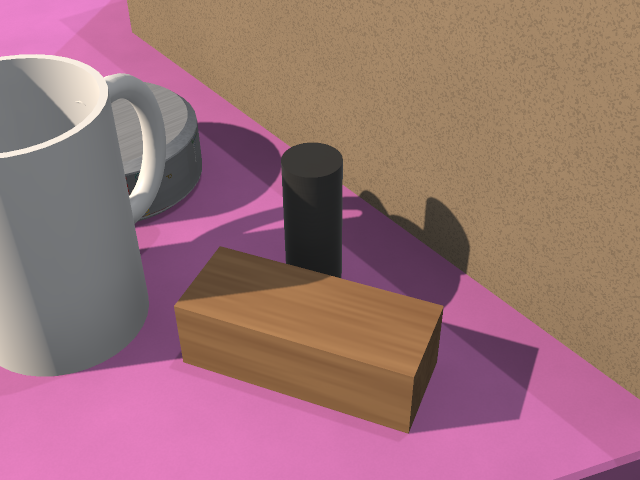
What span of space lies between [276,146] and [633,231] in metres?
0.215

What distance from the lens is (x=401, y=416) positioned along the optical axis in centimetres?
30.2

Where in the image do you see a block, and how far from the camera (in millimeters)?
(311,336), 301 millimeters

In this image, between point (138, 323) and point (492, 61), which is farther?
point (138, 323)

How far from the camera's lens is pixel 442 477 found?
0.292 metres

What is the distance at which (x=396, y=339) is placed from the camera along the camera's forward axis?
30.0cm

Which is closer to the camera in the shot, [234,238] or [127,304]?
[127,304]

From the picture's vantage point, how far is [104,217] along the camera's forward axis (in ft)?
0.989

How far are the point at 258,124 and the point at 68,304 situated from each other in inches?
7.53

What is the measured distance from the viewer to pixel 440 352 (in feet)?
1.104

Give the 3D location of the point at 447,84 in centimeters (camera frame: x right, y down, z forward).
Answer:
(5.0, -6.1, 33.1)

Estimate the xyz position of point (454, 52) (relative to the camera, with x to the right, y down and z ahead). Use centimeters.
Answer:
(5.1, -7.1, 32.0)

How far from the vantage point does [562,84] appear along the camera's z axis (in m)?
0.285

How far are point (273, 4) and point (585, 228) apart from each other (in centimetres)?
19.2

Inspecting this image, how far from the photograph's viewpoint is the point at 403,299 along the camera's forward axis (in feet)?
1.034

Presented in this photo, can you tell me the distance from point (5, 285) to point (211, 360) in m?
0.081

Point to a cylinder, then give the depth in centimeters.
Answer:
[313,207], 33.1 centimeters

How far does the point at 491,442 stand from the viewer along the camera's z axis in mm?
303

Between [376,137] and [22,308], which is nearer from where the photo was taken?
[22,308]
